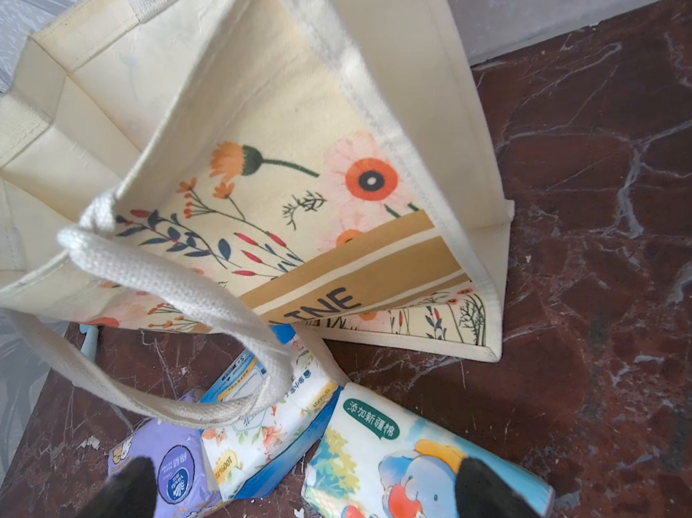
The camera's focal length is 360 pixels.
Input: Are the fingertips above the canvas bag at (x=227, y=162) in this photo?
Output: No
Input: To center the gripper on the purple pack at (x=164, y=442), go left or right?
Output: Left
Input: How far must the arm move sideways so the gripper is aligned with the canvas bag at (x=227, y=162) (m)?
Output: Left: 0.03 meters
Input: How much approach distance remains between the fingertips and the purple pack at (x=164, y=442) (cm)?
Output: Roughly 18 centimeters
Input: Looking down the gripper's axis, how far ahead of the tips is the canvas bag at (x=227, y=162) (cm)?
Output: Roughly 8 centimeters
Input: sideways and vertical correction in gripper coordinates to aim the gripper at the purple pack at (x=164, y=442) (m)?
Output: Left: 0.14 meters; down: 0.21 meters
